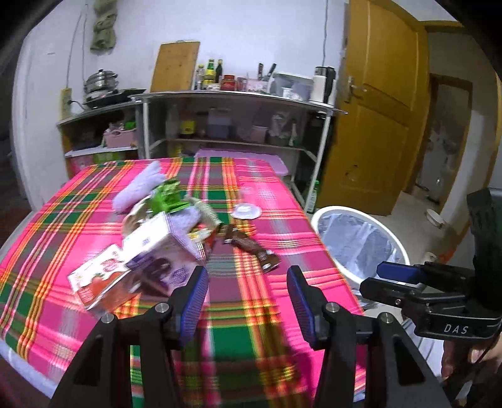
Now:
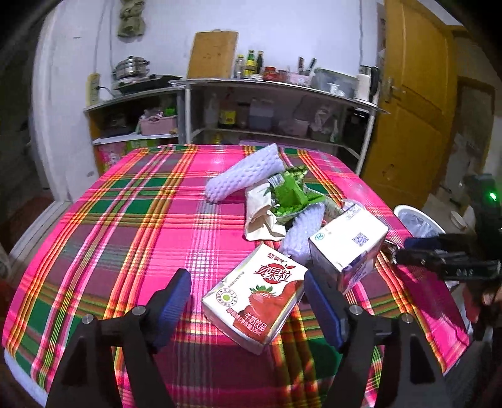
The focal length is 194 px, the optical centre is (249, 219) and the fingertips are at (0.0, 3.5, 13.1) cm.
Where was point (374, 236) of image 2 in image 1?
[155, 239]
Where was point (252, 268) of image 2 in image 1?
[99, 261]
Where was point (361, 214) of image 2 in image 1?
[158, 220]
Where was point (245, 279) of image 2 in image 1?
[93, 267]
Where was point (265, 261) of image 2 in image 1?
[109, 256]
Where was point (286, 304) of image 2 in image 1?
[107, 285]
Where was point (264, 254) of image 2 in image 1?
[110, 252]
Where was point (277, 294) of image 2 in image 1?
[105, 279]
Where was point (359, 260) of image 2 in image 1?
[142, 258]
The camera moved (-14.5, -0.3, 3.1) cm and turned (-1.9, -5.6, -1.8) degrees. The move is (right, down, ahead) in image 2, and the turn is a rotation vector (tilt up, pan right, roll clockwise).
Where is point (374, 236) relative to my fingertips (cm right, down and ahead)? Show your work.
Match in image 1: (155, 239)
Lens distortion: too large to triangulate
Depth by eye ≈ 11.2 cm
Right of the camera ≈ 8.6 cm
Down from the camera ≈ 1.2 cm
Offset = (right, down, depth) - fingertips = (8.6, 1.2, 11.2) - (0.0, 3.5, 13.1) = (8.6, -2.3, -1.9) cm
Would closing now pinch that exact spot? no
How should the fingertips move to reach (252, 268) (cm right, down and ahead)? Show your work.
Match in image 1: (99, 261)
Lens distortion: too large to triangulate
Depth by eye ≈ 14.1 cm
Right of the camera = (x - centre x) * depth / focal length = (252 - 249) * 14.1 / 194 = 0.2 cm
Down from the camera = (y - centre y) * depth / focal length = (268 - 219) * 14.1 / 194 = 3.6 cm
Offset = (right, down, depth) - fingertips = (0.2, 3.6, 14.1) - (0.0, 3.5, 13.1) = (0.2, 0.1, 1.0) cm
Would closing now pinch that exact spot? maybe
